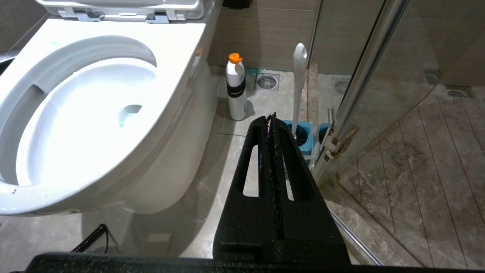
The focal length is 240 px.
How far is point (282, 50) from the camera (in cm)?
98.1
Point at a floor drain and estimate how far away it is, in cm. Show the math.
Position in the image: (266, 82)
Endpoints: (257, 82), (277, 82)
Apparent span = 277 - 257 = 20 px
Physical span ≈ 8.5 cm
Depth = focal length * physical span / apparent span = 240 * 8.5 / 20 = 102.0 cm
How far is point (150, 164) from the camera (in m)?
0.491
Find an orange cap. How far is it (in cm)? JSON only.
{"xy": [235, 58], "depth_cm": 70.7}
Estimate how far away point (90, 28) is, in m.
0.582
